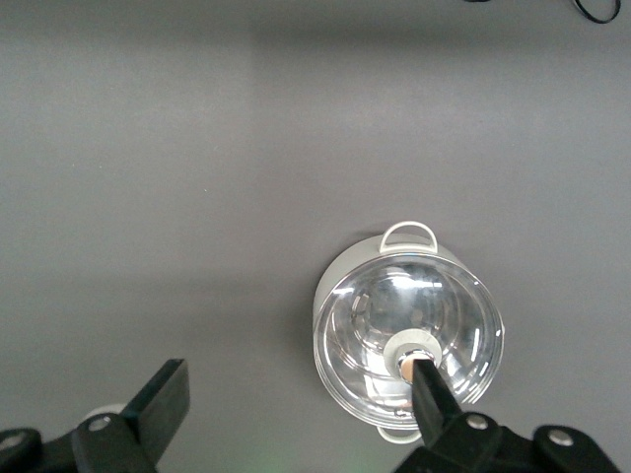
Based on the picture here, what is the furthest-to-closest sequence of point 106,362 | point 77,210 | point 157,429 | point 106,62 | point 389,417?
point 106,362 → point 77,210 → point 106,62 → point 389,417 → point 157,429

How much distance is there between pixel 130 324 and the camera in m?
0.623

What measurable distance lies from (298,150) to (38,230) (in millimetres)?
429

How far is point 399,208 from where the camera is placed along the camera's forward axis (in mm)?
584

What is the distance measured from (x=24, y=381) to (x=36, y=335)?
90 millimetres

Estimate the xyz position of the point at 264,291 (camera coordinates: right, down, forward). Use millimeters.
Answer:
(-86, 85, 610)

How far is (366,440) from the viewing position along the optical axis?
658 mm

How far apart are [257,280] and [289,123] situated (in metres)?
0.246

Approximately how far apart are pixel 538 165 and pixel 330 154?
0.313 metres

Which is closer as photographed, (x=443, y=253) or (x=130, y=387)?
(x=443, y=253)

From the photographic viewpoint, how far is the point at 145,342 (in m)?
0.629

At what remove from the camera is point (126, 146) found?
571 mm

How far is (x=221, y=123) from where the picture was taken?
56.4 centimetres

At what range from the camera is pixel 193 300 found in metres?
0.614

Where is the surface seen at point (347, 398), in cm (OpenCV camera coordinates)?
(3.8, 20.8, 49.3)

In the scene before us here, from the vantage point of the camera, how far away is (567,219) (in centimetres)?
58.2

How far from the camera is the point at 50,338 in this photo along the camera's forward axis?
629 mm

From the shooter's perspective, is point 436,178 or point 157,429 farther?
point 436,178

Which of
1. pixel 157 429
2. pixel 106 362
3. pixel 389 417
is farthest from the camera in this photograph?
pixel 106 362

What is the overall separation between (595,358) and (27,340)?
0.943 meters

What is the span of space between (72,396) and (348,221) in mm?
558

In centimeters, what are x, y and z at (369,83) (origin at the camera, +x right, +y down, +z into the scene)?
(7.4, -22.4, 55.1)

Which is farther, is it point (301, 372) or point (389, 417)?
point (301, 372)
